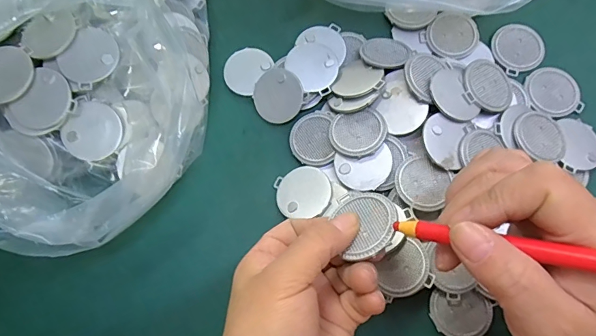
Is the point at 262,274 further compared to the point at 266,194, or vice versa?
the point at 266,194

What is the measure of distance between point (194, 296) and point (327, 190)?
12.3 centimetres

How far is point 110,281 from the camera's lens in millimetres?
304

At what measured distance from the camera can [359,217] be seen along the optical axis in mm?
227

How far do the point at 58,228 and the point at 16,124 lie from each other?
0.078 meters

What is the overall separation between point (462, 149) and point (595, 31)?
0.164 meters

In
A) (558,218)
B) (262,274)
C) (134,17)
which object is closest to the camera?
(558,218)

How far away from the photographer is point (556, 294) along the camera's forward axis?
16.6 cm

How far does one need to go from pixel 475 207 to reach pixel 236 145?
196 mm

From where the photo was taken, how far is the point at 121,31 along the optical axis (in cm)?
29.1

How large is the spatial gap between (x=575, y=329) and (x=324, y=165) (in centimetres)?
18.1

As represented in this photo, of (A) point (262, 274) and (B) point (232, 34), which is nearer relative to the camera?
(A) point (262, 274)

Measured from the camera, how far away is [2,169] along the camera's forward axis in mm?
279

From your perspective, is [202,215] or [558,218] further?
[202,215]

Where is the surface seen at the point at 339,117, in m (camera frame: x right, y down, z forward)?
(0.031, -0.038, 0.310)

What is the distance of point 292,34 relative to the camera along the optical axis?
349 mm

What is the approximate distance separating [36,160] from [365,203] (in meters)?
0.229

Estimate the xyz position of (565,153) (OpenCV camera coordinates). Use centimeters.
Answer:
(19.4, -1.1, 30.4)

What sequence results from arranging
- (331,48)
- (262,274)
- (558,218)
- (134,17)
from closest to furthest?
(558,218)
(262,274)
(134,17)
(331,48)

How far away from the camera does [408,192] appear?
28.5 centimetres

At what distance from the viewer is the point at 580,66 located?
0.329 meters

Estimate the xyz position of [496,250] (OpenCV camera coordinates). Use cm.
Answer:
(8.0, 3.3, 16.8)

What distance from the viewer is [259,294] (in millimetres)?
197
